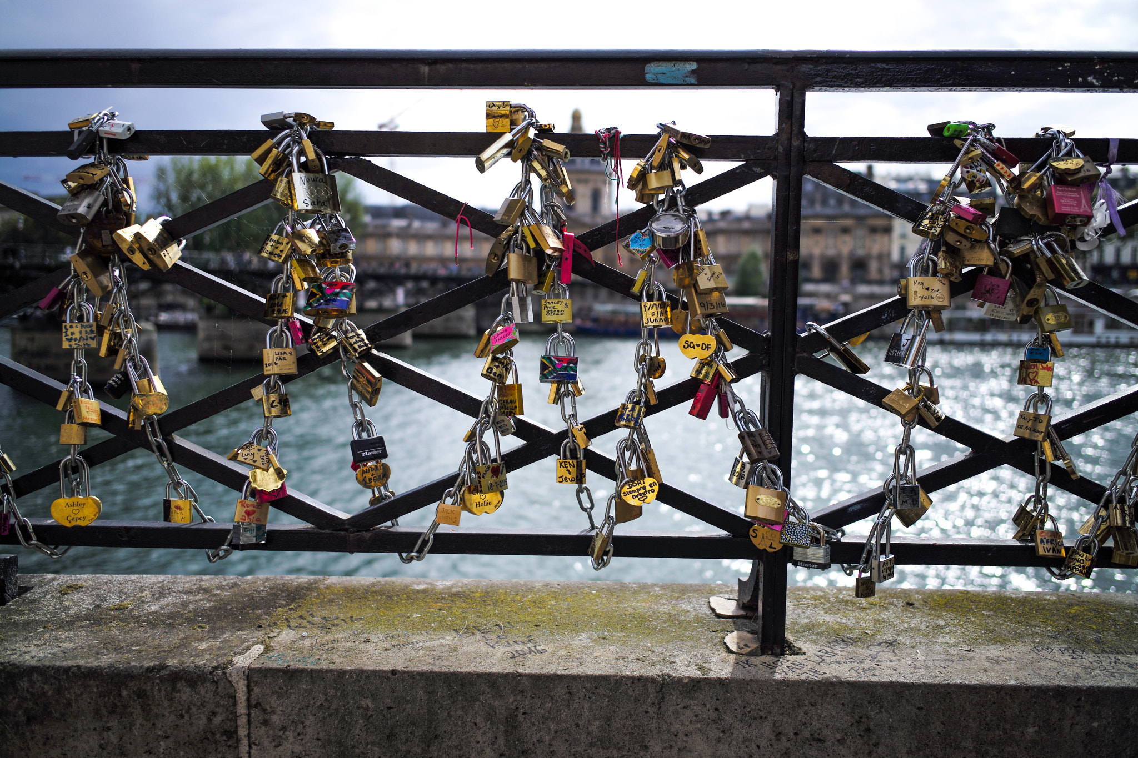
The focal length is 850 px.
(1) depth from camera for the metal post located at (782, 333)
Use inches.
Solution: 43.3
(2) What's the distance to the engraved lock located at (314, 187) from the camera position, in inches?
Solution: 42.4
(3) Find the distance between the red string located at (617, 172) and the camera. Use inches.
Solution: 43.1
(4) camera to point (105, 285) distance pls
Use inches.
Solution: 44.5
